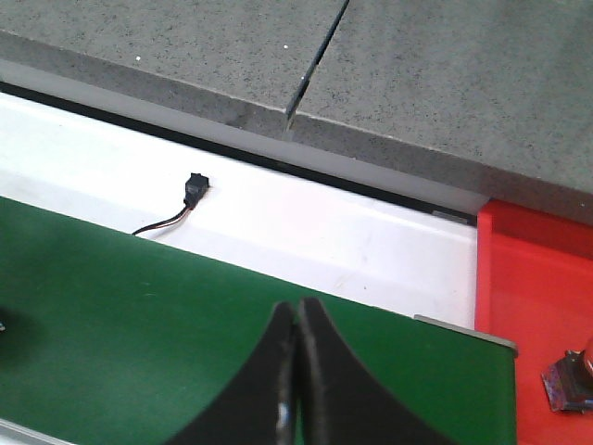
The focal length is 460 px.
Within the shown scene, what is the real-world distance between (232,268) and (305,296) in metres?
0.061

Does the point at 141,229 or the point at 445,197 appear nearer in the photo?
the point at 141,229

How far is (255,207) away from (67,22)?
11.57 inches

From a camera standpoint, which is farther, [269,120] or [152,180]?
[152,180]

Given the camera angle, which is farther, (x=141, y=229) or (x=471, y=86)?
(x=471, y=86)

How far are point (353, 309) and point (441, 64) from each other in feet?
1.099

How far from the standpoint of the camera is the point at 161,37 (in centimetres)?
51.1

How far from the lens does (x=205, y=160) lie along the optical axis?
20.78 inches

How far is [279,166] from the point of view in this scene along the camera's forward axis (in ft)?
1.747

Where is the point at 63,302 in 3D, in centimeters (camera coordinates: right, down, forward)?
(-16.3, 6.4, 32.6)

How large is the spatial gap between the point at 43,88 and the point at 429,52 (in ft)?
1.514

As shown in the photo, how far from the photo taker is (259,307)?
0.338m

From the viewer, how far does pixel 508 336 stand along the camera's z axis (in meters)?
0.419

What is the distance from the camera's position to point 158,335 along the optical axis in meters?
0.318

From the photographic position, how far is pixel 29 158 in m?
0.504

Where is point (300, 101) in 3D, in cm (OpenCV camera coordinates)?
(0.7, -11.4, 47.2)

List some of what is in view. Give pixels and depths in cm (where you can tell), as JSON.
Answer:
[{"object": "red tray", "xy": [533, 297], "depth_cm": 45.1}, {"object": "black cable connector", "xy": [193, 190]}]

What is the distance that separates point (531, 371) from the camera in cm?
40.1
